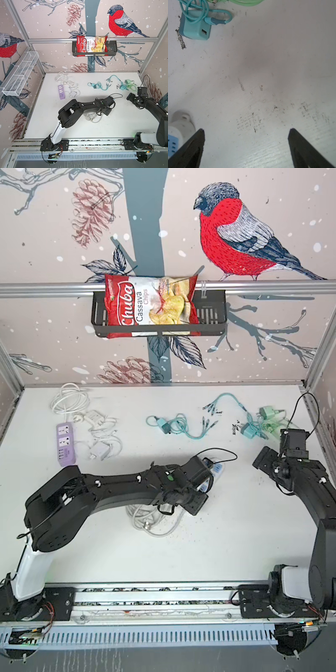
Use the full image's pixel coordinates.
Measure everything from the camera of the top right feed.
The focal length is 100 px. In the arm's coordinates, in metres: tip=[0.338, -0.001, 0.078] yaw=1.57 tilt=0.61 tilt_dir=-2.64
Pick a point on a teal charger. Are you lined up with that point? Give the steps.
Teal charger: at (195, 28)
Spot straight below the gripper: (260, 112)
Gap right in the picture ≈ -0.102 m
Gap up in the picture ≈ 0.127 m
Picture right, in the arm's axes = (cos(yaw), sin(yaw)) = (cos(1.57), sin(1.57)) = (0.001, 1.000)
Picture up, in the arm's axes = (-sin(yaw), cos(yaw)) = (-1.000, 0.001)
Move = gap right × picture right + gap up × picture up = -0.102 × (0.001, 1.000) + 0.127 × (-1.000, 0.001) = (-0.127, -0.102) m
New position = tip + move = (0.338, -0.001) + (-0.127, -0.102) = (0.211, -0.103) m
Length of the move = √((-0.127)² + (-0.102)²) = 0.163 m
Lined up (within 0.02 m)? 0.163 ≥ 0.02, so no
